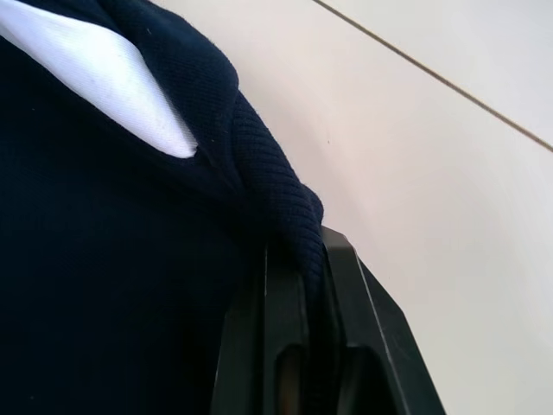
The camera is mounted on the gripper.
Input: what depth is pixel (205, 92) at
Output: 7.8 cm
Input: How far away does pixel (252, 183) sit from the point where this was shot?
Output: 7.2 cm
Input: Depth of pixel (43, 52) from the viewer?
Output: 7.8 cm
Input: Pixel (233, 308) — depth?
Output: 6.2 cm
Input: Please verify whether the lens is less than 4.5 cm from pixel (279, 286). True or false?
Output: false
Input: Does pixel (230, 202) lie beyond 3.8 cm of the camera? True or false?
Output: true
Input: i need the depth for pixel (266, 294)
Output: 6.1 cm
